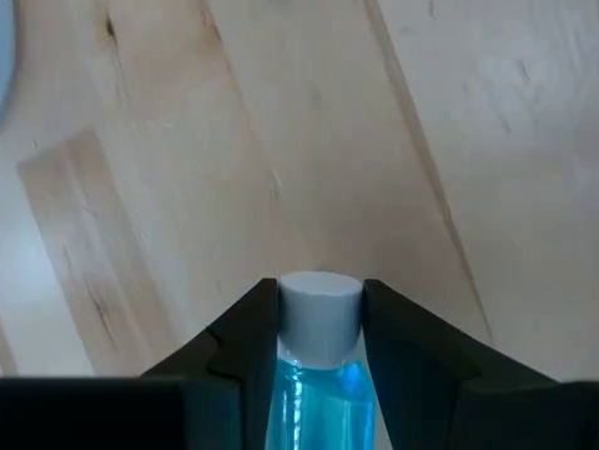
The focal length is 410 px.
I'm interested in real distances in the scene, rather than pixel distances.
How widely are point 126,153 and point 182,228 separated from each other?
0.030 metres

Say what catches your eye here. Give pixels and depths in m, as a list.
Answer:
- small blue bottle [318, 363]: 0.097 m

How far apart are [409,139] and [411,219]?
0.021 meters

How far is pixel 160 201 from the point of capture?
12.5cm

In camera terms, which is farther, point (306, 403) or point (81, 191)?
point (81, 191)

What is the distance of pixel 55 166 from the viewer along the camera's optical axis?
13.3cm

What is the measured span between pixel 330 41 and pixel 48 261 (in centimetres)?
11.9

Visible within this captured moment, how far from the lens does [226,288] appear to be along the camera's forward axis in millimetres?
123

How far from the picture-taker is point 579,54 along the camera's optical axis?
0.093 metres

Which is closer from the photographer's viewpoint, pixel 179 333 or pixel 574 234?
pixel 574 234

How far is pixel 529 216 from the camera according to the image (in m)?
0.100

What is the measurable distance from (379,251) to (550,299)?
0.043m

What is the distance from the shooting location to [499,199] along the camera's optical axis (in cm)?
10.1

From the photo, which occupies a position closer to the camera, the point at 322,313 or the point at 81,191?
the point at 322,313

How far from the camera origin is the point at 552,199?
9.9 cm

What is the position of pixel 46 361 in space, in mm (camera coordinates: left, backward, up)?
(94, -146, -51)

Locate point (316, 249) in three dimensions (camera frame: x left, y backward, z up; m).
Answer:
(-0.005, -0.115, -0.007)

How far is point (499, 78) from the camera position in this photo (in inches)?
3.85
